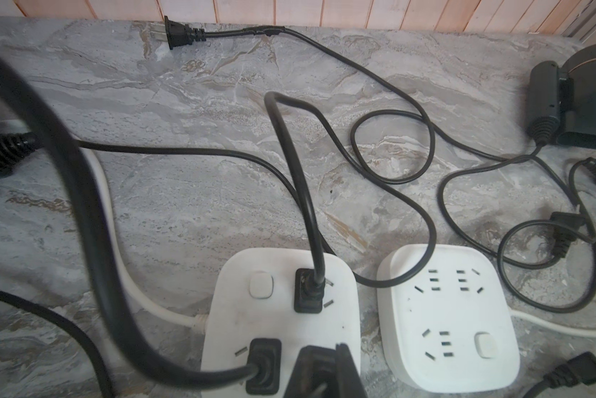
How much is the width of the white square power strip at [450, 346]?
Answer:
From the image, the width of the white square power strip at [450, 346] is estimated at 10.1 centimetres.
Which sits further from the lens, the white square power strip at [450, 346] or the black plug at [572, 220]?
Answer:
Of the black plug at [572, 220] and the white square power strip at [450, 346], the one with the larger depth is the black plug.
